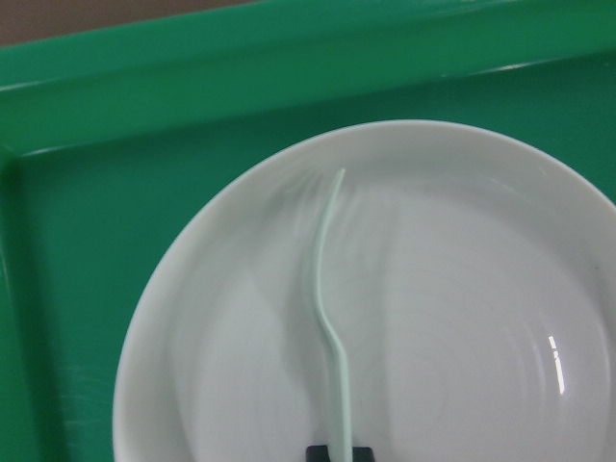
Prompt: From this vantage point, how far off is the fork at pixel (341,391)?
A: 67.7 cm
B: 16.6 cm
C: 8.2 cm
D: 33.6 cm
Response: B

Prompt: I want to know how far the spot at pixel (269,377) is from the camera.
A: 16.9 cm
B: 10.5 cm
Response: A

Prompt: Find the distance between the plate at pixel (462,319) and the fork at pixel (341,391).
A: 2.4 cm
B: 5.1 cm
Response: B

